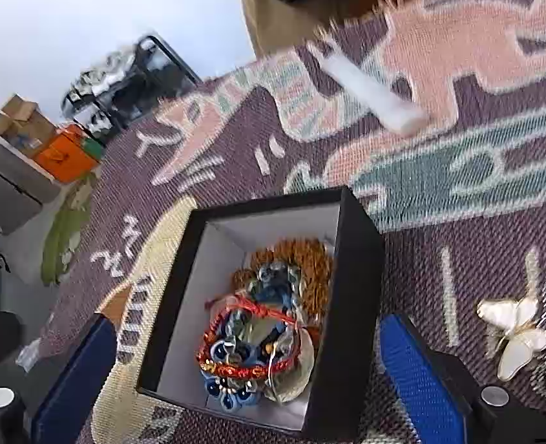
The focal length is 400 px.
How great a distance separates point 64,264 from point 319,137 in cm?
209.9

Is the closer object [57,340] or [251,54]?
[57,340]

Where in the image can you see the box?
(349,301)

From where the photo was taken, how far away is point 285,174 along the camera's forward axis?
300 millimetres

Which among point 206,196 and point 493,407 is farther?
point 206,196

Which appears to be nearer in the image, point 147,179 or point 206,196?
point 206,196

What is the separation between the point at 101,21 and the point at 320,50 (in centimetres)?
171.8

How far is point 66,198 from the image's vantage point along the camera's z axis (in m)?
2.433

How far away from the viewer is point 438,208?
0.218 m

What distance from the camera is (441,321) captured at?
186 mm

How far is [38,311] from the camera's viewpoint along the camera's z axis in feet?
4.657

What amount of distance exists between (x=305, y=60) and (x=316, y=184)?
133mm

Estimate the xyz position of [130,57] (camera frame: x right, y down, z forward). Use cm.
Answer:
(-64.1, -74.9, 162.0)

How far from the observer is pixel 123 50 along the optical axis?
1.682 metres

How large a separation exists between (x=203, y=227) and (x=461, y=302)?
15.6 centimetres

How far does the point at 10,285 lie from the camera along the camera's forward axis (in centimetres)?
131.4

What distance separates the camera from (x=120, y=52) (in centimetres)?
167.0

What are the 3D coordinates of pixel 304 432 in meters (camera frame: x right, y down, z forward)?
(0.013, 0.080, 0.136)
